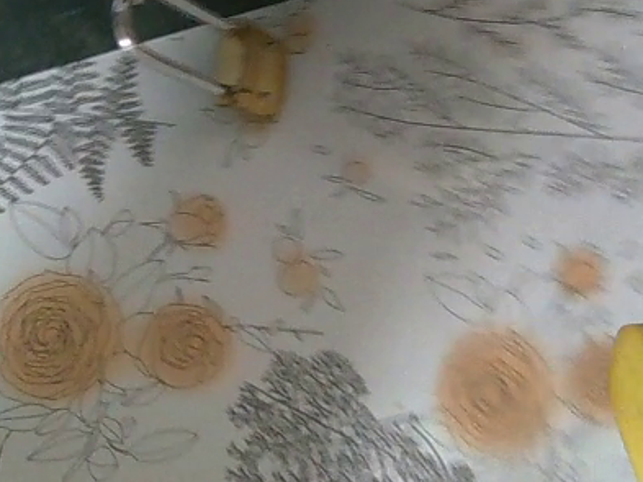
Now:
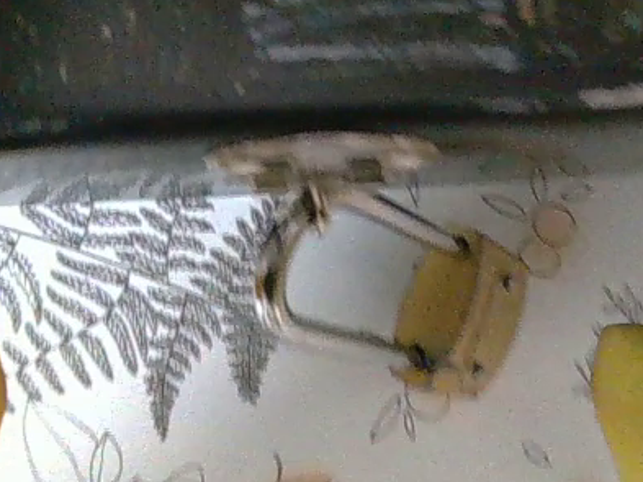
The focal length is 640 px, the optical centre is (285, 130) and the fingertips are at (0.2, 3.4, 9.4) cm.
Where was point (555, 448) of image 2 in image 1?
[330, 143]
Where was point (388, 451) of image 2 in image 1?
[236, 170]
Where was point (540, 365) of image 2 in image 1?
[308, 100]
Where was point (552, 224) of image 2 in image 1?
[297, 24]
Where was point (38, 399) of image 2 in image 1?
[16, 200]
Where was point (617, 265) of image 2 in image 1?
[339, 38]
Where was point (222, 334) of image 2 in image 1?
[120, 133]
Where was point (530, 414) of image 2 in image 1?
[311, 128]
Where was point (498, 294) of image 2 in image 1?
[265, 51]
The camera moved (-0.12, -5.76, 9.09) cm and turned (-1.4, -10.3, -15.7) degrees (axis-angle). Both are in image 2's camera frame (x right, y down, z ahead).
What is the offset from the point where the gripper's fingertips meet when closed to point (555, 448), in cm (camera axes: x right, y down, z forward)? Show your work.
Same point in image 1: (330, 143)
Lens distortion: small
With the camera's turn undone = (330, 143) rotated by (1.4, 10.3, 15.7) degrees = (444, 156)
Disparity in y = 156 - 448 = -292 px
Pixels from centre = 156 - 130 = 26 px
Depth = (focal length * move down - pixels from centre * move ahead) / disparity = (640 * (-5.76) - 26 * 9.09) / (-292) = (-3686.4 - 236.34) / (-292) = -3922.74 / (-292) = 13.4 cm
Right of the camera = (x - centre x) * depth / focal length = (555 - 285) * 13.4 / 640 = 5.7 cm
Down from the camera = (y - centre y) * depth / focal length = (448 - 130) * 13.4 / 640 = 6.7 cm
Offset = (right, down, depth) - fingertips = (5.7, 6.7, 13.4) - (0.2, 3.4, 9.4) = (5.5, 3.3, 4.0) cm
If I closed now, would that point be between the fingertips? no
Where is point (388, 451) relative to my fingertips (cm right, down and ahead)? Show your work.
Same point in image 1: (236, 170)
Lens distortion: small
With the camera's turn undone = (236, 170) rotated by (1.4, 10.3, 15.7) degrees = (343, 155)
Disparity in y = 155 - 451 = -296 px
Pixels from centre = 155 - 130 = 25 px
Depth = (focal length * move down - pixels from centre * move ahead) / disparity = (640 * (-5.76) - 25 * 9.09) / (-296) = (-3686.4 - 227.25) / (-296) = -3913.65 / (-296) = 13.2 cm
Right of the camera = (x - centre x) * depth / focal length = (388 - 285) * 13.2 / 640 = 2.1 cm
Down from the camera = (y - centre y) * depth / focal length = (451 - 130) * 13.2 / 640 = 6.6 cm
Offset = (right, down, depth) - fingertips = (2.1, 6.6, 13.2) - (0.2, 3.4, 9.4) = (1.9, 3.2, 3.8) cm
If I closed now, would that point be between the fingertips? no
